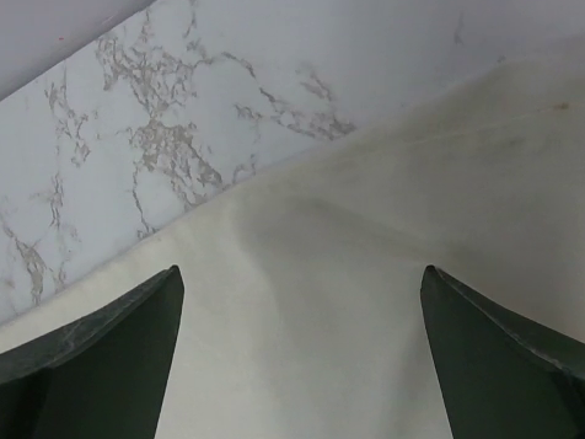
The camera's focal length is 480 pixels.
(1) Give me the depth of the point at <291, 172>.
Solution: About 6.8 inches.
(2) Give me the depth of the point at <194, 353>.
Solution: About 7.7 inches.
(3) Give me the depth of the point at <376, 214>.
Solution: About 6.3 inches.
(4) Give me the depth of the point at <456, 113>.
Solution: About 5.8 inches.
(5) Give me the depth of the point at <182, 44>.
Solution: About 7.5 inches.
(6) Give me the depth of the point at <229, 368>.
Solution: About 7.4 inches.
